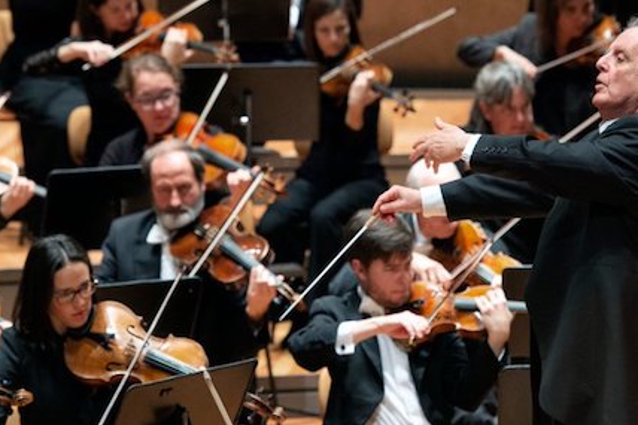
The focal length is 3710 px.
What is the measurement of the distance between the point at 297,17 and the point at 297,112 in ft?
4.54

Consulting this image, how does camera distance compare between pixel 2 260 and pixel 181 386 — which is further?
pixel 2 260

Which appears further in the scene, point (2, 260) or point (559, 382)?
point (2, 260)

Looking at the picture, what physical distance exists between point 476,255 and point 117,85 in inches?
108

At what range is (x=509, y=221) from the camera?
379 inches

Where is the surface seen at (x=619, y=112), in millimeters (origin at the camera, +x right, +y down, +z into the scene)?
(509, -169, 6275)

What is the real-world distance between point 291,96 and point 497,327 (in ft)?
8.51

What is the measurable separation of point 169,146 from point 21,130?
8.16 ft

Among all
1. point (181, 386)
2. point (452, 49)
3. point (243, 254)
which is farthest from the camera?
point (452, 49)

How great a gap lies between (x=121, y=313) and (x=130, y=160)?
2.36m

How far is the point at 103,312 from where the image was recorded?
26.7 ft

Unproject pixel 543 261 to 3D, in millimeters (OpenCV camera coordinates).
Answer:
(380, 83, 6276)

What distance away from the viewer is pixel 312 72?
10764 mm

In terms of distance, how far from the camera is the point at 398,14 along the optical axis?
630 inches

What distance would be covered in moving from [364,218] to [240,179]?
104cm

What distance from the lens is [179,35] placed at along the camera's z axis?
37.2 feet

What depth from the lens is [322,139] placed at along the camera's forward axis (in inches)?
444

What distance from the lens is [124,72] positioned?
34.4 ft

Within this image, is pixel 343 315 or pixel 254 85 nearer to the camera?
pixel 343 315

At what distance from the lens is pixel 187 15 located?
11.8 metres

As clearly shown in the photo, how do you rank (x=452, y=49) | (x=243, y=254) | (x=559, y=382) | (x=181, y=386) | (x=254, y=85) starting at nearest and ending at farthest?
(x=559, y=382), (x=181, y=386), (x=243, y=254), (x=254, y=85), (x=452, y=49)

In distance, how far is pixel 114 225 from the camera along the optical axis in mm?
9239

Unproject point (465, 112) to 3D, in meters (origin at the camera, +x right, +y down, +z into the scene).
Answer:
(0.56, -0.38, 14.14)
